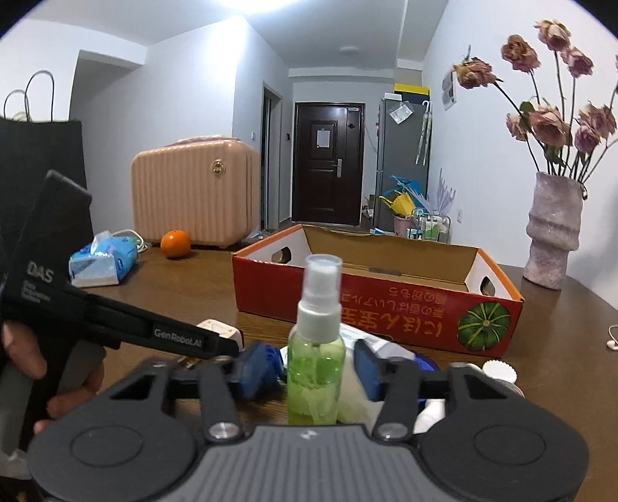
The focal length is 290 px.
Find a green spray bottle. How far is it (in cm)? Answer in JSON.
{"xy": [316, 349], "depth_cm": 14.4}
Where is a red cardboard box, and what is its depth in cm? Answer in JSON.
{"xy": [423, 293], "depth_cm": 26.9}
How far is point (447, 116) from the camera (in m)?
1.94
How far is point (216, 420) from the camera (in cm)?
6.4
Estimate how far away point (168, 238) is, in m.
0.53
